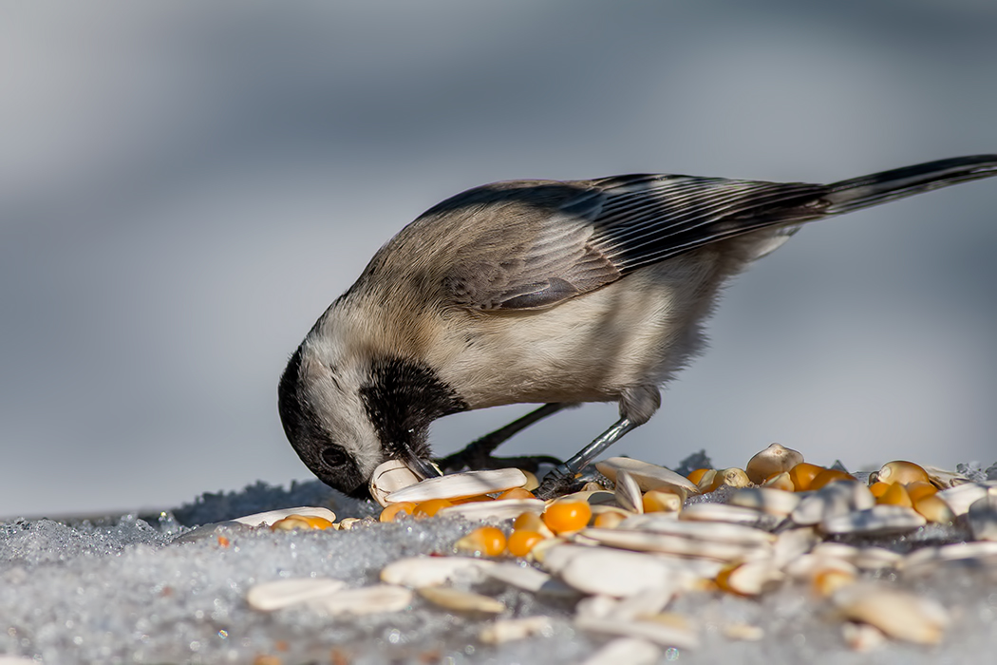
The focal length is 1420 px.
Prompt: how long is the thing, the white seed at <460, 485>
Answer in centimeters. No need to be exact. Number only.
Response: 2

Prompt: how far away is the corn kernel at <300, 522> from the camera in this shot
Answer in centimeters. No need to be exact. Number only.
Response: 20

